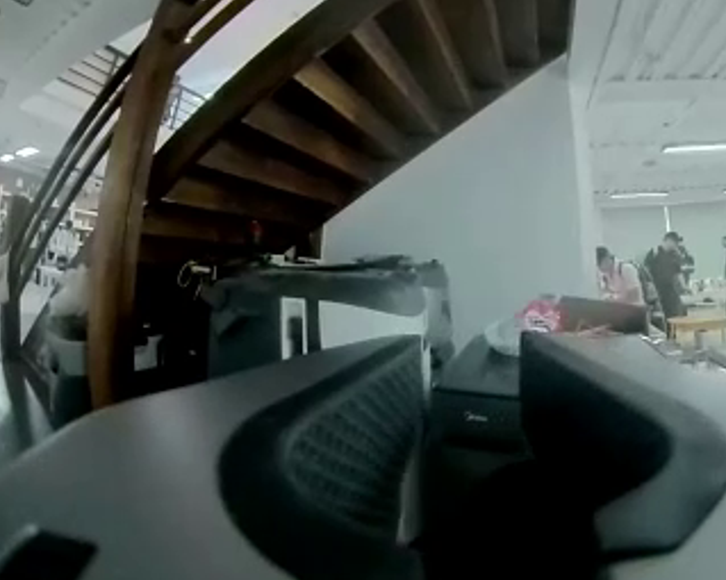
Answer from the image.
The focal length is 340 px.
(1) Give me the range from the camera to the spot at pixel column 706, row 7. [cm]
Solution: 95.5 cm, roughly.
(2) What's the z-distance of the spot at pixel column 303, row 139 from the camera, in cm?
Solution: The spot at pixel column 303, row 139 sits about 172.0 cm away.
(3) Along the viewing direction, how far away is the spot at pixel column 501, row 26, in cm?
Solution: It's 146.7 cm away.
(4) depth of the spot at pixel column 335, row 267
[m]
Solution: I'd say 1.271 m.
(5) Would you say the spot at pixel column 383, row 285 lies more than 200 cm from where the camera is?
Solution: No
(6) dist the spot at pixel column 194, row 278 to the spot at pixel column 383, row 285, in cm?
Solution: Straight line: 145.5 cm.
